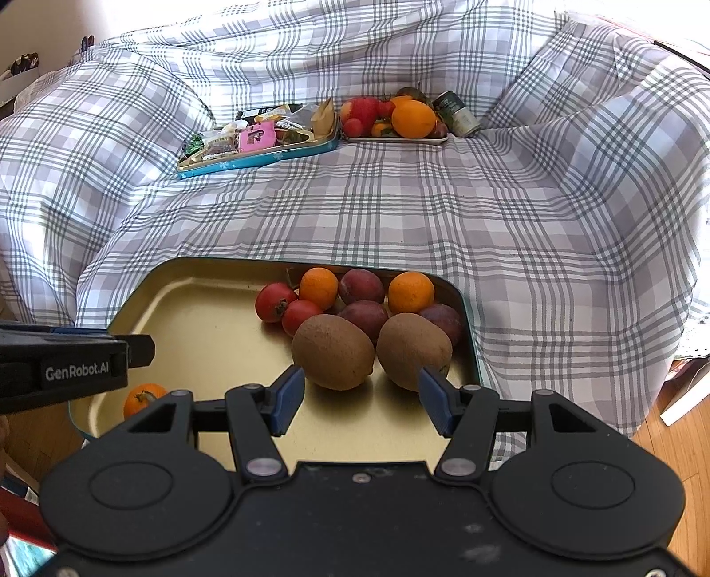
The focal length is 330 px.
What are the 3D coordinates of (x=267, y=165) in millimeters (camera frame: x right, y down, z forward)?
(-150, -199, 477)

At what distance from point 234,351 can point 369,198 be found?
0.247 m

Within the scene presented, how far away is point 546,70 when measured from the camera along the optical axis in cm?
38.8

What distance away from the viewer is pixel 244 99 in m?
0.603

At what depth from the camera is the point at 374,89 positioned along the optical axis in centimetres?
58.0

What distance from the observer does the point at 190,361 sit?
25.7cm

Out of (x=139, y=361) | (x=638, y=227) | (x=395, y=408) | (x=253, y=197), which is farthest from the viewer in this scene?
(x=253, y=197)

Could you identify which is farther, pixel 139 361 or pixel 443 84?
pixel 443 84

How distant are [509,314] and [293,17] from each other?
0.625 metres

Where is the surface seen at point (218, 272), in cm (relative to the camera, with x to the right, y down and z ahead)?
(-14.6, -2.2, 31.2)

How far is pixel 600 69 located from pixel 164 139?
29.11 inches

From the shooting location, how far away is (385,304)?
292 mm

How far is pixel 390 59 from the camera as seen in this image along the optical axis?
52.4 centimetres

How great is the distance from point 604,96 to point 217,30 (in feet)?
2.210

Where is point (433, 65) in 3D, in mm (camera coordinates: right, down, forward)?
(131, -434, 514)

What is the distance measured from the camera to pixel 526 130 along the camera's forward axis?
39.9 cm

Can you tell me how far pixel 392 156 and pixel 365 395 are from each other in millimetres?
380

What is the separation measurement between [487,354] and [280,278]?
0.202m

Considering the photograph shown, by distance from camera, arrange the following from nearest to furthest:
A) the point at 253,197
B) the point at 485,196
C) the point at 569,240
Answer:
the point at 569,240 → the point at 485,196 → the point at 253,197

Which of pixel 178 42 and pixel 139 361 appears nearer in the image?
pixel 139 361

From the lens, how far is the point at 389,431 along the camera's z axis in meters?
0.215

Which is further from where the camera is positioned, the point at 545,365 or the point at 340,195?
the point at 340,195

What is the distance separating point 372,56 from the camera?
20.68 inches
